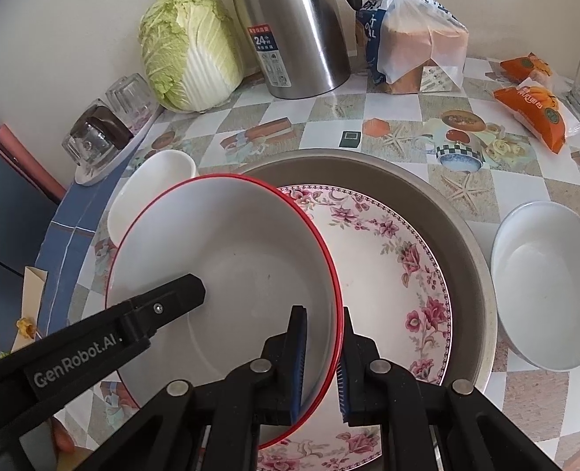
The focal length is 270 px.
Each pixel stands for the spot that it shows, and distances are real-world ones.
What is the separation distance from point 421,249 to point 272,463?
14.7 cm

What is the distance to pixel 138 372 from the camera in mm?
120

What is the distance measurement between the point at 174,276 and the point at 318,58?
0.297 meters

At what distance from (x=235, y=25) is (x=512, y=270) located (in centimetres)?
44.1

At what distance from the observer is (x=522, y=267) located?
14.0 cm

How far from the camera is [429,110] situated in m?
0.258

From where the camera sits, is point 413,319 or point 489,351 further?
point 413,319

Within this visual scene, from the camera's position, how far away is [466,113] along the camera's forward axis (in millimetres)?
242

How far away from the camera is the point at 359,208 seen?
0.552 feet

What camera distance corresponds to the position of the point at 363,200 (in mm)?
163

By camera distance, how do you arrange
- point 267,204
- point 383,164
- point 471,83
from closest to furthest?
point 267,204, point 383,164, point 471,83

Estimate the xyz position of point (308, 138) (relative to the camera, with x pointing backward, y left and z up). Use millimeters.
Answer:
(-284, -19, 106)

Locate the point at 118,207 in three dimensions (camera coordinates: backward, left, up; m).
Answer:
(-0.250, 0.187, 0.031)

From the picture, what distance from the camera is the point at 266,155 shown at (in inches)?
11.51

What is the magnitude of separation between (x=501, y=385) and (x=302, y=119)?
1.101 feet

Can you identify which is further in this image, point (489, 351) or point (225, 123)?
point (225, 123)

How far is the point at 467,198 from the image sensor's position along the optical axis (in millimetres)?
199

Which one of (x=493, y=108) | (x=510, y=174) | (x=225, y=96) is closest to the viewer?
(x=510, y=174)

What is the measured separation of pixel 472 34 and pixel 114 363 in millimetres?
549

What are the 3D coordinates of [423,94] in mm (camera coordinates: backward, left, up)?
(-275, -162, 178)

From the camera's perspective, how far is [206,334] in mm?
151

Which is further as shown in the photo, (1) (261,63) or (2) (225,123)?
(2) (225,123)

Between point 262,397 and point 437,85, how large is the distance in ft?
1.154
